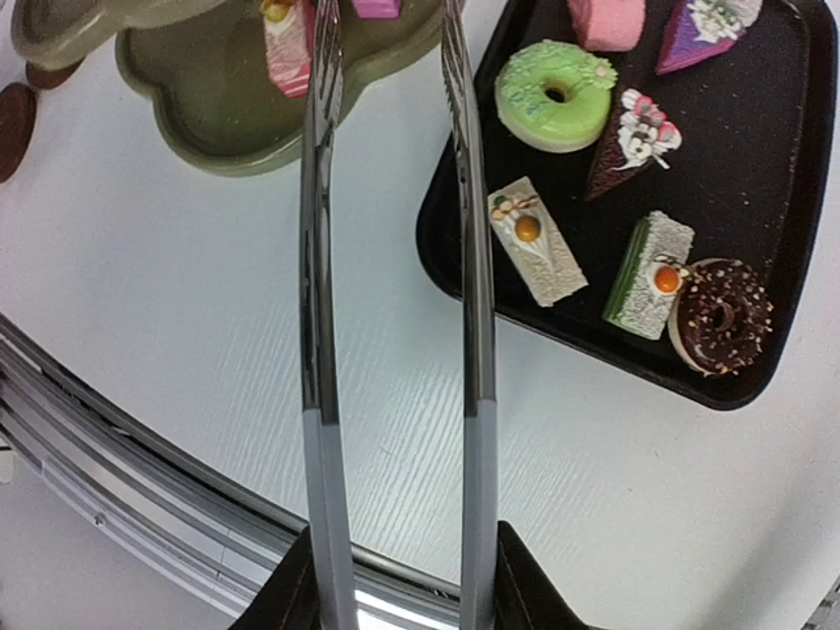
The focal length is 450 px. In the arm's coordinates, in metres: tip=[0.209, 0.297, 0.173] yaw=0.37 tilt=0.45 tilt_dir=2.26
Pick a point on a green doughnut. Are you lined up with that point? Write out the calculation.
Green doughnut: pixel (549, 68)
Where the gripper would land: (452, 391)
Offset right in the image ≈ 0.061 m
Offset up in the image ≈ 0.185 m
Image right, in the arm's axes = (cos(yaw), sin(yaw)) = (cos(0.37), sin(0.37)) = (0.932, 0.362)
Image up, in the arm's axes = (-sin(yaw), cos(yaw)) = (-0.362, 0.932)
Move = offset right * image right + offset up * image up = 0.061 * (0.932, 0.362) + 0.185 * (-0.362, 0.932) = (-0.010, 0.195) m
New position = tip + move = (0.209, 0.297) + (-0.010, 0.195) = (0.199, 0.492) m
Distance to move = sqrt((-0.010)^2 + 0.195^2) = 0.195 m
Lined up (within 0.02 m)? 0.195 >= 0.02, so no
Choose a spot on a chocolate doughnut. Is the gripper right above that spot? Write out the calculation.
Chocolate doughnut: pixel (718, 322)
Where the gripper would land: (452, 391)
Offset right in the image ≈ 0.163 m
Offset up in the image ≈ 0.041 m
Image right, in the arm's axes = (cos(yaw), sin(yaw)) = (cos(0.37), sin(0.37)) = (0.932, 0.362)
Image up, in the arm's axes = (-sin(yaw), cos(yaw)) = (-0.362, 0.932)
Move = offset right * image right + offset up * image up = 0.163 * (0.932, 0.362) + 0.041 * (-0.362, 0.932) = (0.137, 0.097) m
New position = tip + move = (0.209, 0.297) + (0.137, 0.097) = (0.346, 0.394) m
Distance to move = sqrt(0.137^2 + 0.097^2) = 0.168 m
Lined up (within 0.02 m)? 0.168 >= 0.02, so no
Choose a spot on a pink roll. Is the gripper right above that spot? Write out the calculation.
Pink roll: pixel (608, 25)
Where the gripper would land: (452, 391)
Offset right in the image ≈ 0.101 m
Offset up in the image ≈ 0.217 m
Image right, in the arm's axes = (cos(yaw), sin(yaw)) = (cos(0.37), sin(0.37)) = (0.932, 0.362)
Image up, in the arm's axes = (-sin(yaw), cos(yaw)) = (-0.362, 0.932)
Move = offset right * image right + offset up * image up = 0.101 * (0.932, 0.362) + 0.217 * (-0.362, 0.932) = (0.016, 0.239) m
New position = tip + move = (0.209, 0.297) + (0.016, 0.239) = (0.225, 0.536) m
Distance to move = sqrt(0.016^2 + 0.239^2) = 0.240 m
Lined up (within 0.02 m)? 0.240 >= 0.02, so no
